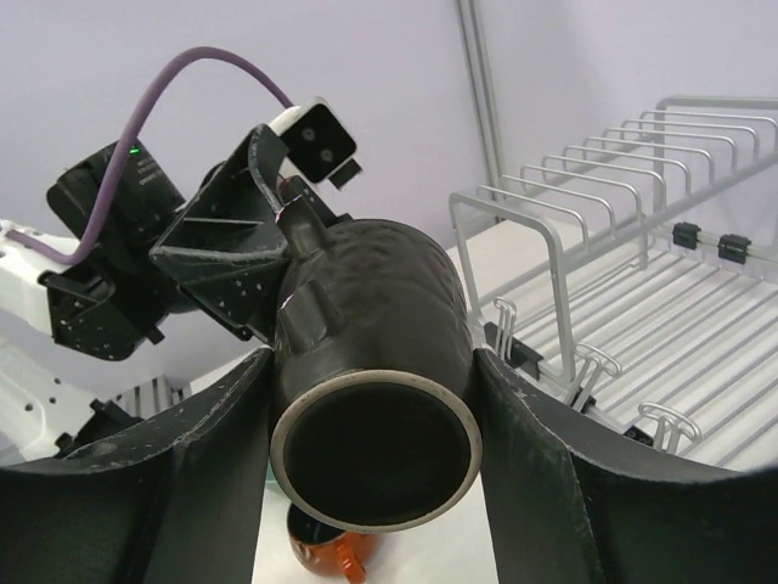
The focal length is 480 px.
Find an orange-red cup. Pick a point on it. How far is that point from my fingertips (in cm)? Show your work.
Where the fingertips would meet: pixel (376, 361), depth ≈ 14.9 cm
Orange-red cup: pixel (328, 550), depth ≈ 39.3 cm
Ahead = object depth - fingertip depth = 39.3 - 14.9 = 24.4 cm
Right of the fingertips ≈ -4.6 cm
Down from the fingertips ≈ 19.1 cm
Straight-line distance = √(ahead² + right² + down²) = √(24.4² + (-4.6)² + 19.1²) = 31.3 cm
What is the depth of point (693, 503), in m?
0.046
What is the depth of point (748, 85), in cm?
50.9
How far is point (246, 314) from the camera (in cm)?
25.3
